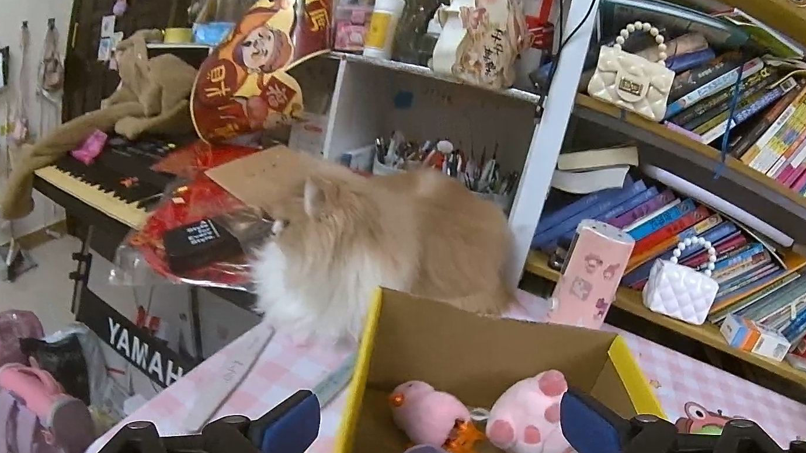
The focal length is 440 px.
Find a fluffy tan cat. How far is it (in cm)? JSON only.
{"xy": [381, 249], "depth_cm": 45.5}
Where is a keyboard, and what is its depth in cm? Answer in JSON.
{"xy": [89, 179], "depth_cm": 67.8}
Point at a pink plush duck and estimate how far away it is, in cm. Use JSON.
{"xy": [422, 410], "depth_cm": 35.4}
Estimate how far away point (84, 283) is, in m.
0.940
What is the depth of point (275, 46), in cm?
68.3
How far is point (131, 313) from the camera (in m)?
1.042
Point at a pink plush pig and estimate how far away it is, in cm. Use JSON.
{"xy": [528, 418], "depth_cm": 35.5}
